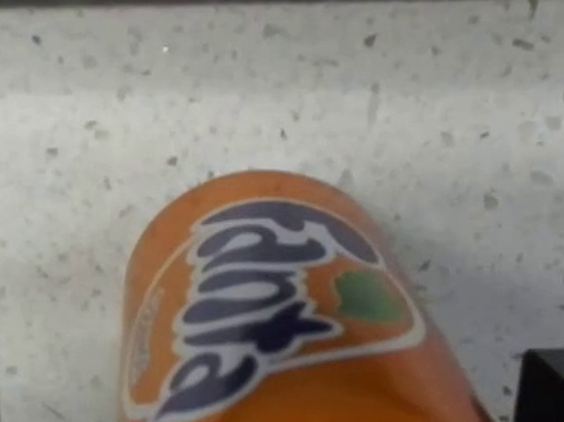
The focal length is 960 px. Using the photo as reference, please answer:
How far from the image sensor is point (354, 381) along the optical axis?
13.4cm

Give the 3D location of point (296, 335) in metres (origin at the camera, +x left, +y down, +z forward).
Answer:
(-0.002, 0.018, 0.142)

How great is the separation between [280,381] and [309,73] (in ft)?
0.266

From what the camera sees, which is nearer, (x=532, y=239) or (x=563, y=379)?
(x=563, y=379)

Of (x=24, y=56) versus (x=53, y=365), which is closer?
(x=24, y=56)

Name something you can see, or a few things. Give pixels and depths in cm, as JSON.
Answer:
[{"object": "can", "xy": [280, 348], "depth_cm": 13.9}]

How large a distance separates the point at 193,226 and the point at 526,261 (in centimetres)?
7.5

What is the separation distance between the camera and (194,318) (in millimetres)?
151

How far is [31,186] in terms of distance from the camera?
0.646 ft

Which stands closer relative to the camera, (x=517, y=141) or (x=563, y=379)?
(x=563, y=379)

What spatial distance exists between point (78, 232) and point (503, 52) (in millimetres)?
90

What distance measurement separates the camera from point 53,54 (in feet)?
0.618

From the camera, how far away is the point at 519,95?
20.3 cm

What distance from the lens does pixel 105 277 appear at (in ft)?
0.676

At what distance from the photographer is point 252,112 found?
0.198 m

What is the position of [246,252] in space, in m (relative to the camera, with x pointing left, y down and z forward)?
(0.006, 0.007, 0.165)

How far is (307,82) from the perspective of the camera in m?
0.197
